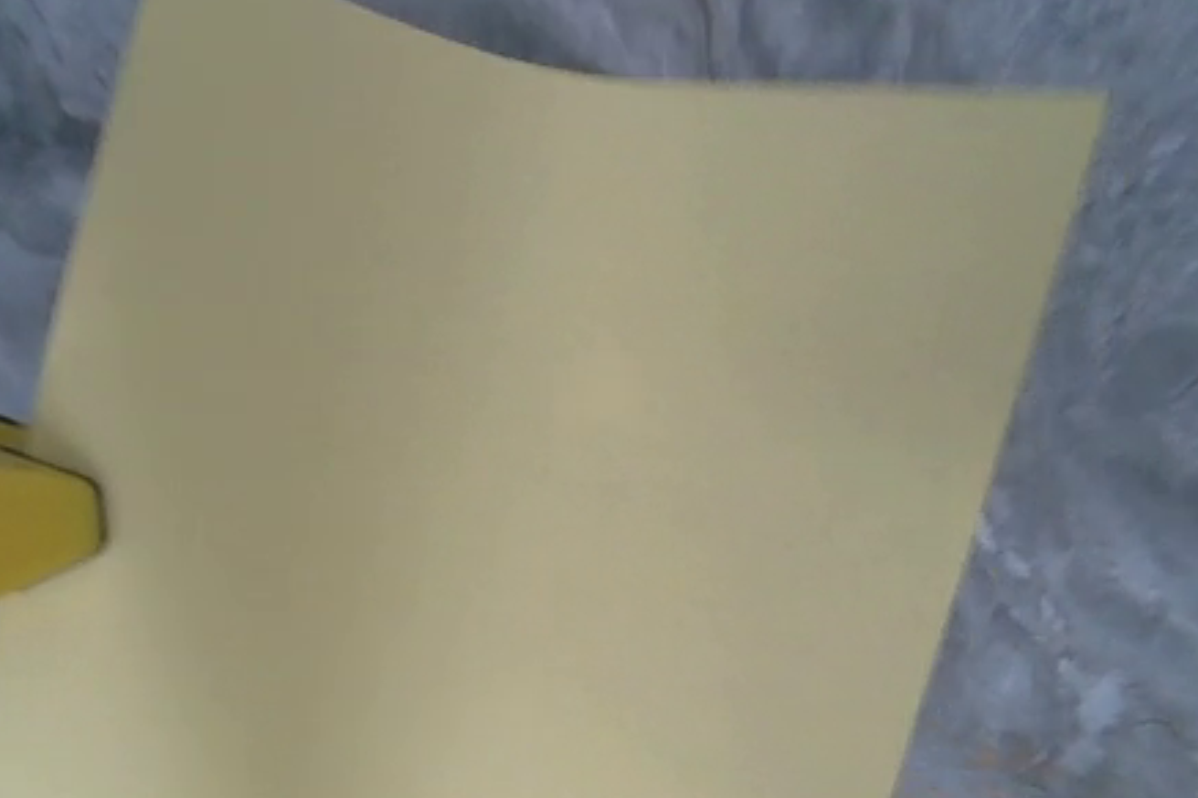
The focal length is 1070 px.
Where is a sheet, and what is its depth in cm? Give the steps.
Location: (549, 470)
Opposite edges: (48, 349), (951, 602)
Size in the image = √((951 − 48)² + (602 − 349)²) = 938 px
Physical size ≈ 18.4 cm
Distance from the camera = focal length × physical size / size in the image = 1070 × 18.4 / 938 = 21.0 cm
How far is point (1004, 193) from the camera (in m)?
0.174
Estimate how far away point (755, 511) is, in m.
0.198
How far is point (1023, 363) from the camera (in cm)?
17.0
